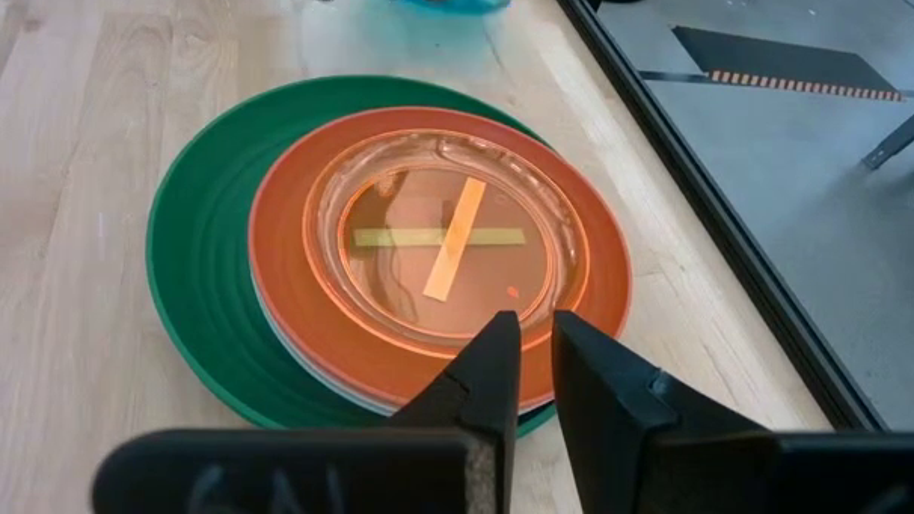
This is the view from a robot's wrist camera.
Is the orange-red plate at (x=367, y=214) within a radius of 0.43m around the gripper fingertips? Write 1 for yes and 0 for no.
1
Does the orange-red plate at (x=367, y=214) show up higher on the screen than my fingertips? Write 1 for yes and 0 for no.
1.
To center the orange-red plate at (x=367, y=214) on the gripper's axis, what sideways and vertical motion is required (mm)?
You'd move 78mm left and 26mm down.
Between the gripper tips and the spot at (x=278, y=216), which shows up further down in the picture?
In the picture, the gripper tips appear further down.
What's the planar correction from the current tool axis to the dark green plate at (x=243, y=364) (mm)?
Move the gripper 121mm left and 73mm down.
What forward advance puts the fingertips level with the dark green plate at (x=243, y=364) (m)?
Approx. 0.093m.
